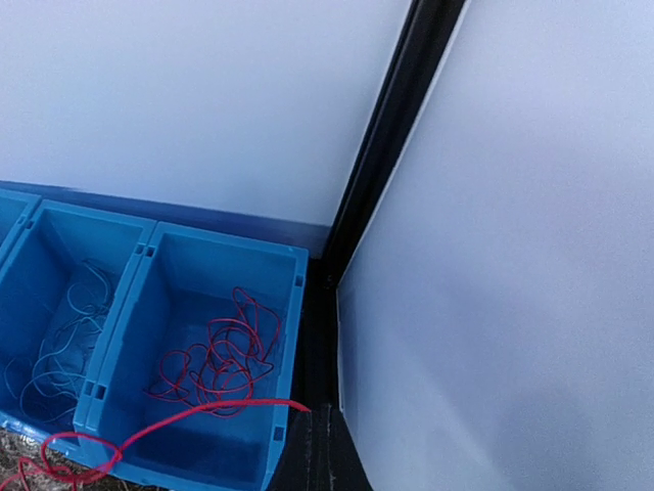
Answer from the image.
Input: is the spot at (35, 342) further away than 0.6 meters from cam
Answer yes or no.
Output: No.
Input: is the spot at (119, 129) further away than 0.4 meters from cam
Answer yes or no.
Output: No.
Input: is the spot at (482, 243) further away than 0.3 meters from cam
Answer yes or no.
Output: No.
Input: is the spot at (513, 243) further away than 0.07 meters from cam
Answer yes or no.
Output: Yes.
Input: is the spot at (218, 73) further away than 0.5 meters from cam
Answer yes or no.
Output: No.
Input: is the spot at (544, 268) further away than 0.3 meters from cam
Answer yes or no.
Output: No.
